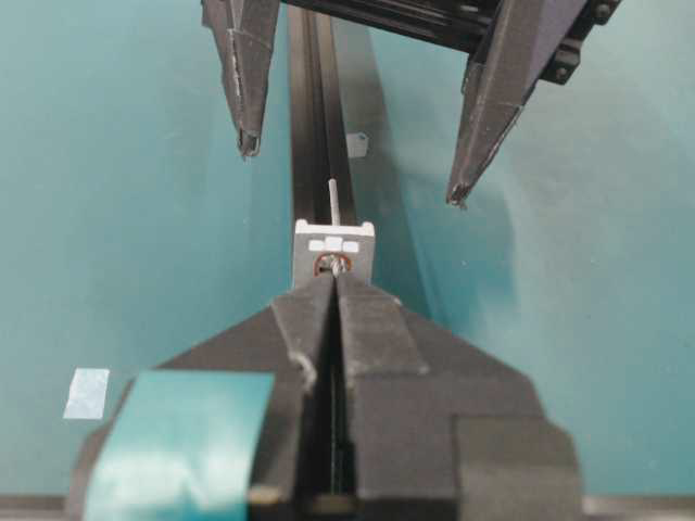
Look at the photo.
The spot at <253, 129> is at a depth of 19 centimetres.
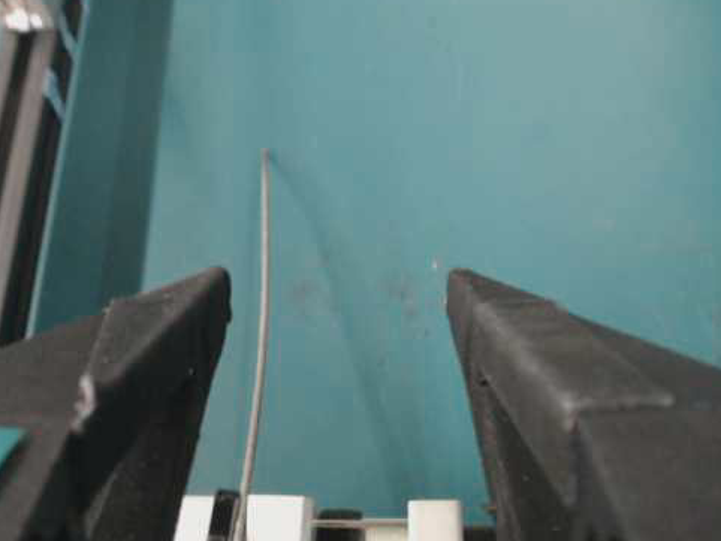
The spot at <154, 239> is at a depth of 32 centimetres.
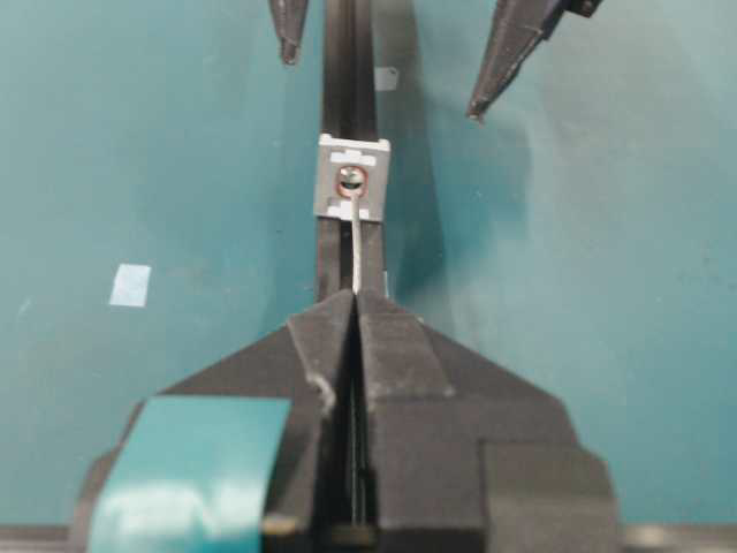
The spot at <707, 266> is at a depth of 27 centimetres.
